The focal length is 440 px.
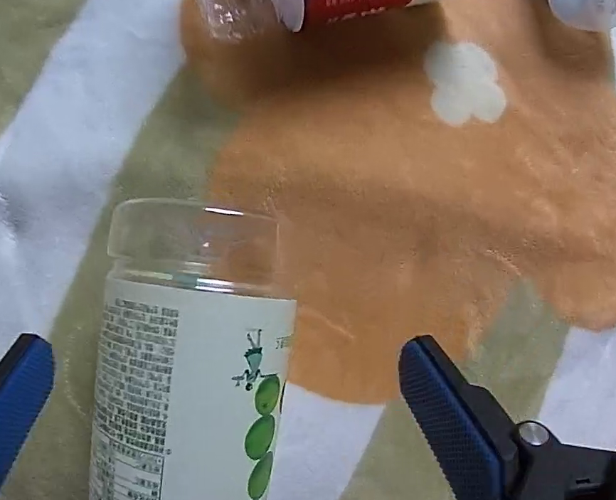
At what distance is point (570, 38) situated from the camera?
195mm

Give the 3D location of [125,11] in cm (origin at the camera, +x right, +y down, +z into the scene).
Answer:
(-8.3, -11.4, 17.3)

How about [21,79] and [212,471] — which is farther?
[21,79]

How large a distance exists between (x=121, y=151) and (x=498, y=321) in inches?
6.89

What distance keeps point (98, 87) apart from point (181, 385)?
0.137 metres

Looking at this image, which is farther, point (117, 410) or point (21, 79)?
point (21, 79)

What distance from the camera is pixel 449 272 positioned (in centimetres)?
17.6

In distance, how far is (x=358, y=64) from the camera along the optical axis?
0.181 metres

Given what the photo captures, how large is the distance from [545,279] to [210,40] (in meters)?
0.184

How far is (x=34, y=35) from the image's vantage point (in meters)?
0.167

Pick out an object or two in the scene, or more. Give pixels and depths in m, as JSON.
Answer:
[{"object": "pale green label", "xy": [186, 374], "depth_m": 0.108}, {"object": "flowered green-and-white striped blanket", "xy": [9, 54], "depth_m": 0.164}]

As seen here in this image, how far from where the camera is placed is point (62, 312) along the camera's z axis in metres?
0.158

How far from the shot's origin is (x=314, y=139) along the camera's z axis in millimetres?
175

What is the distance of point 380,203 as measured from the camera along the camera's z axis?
175mm

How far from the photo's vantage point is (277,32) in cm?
17.8

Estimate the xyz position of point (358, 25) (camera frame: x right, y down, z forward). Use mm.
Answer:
(27, -102, 184)

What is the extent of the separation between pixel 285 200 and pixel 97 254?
0.079m
